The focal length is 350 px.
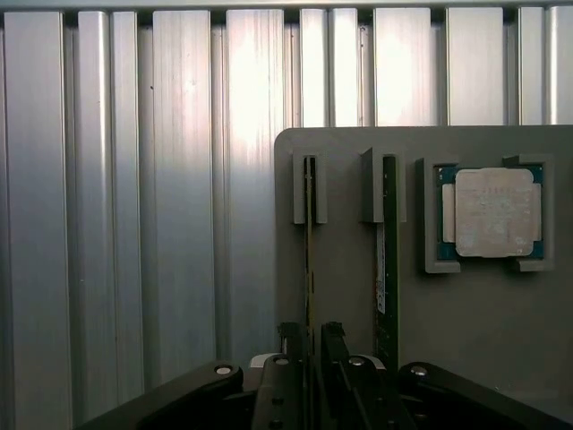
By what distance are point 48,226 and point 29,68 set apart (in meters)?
0.086

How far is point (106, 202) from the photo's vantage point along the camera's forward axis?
0.621 ft

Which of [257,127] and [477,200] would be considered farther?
[257,127]

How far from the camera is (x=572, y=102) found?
0.190 m

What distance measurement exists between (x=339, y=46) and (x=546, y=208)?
5.26 inches

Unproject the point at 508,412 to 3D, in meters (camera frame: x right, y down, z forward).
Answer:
(0.049, 0.043, 0.077)

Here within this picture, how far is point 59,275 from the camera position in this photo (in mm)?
189

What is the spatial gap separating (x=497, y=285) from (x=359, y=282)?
72 millimetres

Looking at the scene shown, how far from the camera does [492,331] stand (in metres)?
0.182

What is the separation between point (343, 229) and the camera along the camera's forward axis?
0.182 m

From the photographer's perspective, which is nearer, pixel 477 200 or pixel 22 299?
pixel 477 200

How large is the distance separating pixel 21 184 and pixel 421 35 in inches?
9.12

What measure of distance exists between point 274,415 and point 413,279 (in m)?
0.125

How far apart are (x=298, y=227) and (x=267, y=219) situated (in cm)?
1.7

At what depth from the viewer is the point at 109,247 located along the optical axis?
0.622 ft

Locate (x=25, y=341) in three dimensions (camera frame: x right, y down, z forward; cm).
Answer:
(-14.1, 6.6, 18.9)

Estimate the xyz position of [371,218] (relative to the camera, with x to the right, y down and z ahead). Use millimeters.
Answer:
(40, -1, 165)

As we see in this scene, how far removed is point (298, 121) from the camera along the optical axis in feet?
0.626

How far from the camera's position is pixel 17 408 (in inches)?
7.46

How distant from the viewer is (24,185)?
18.9 cm
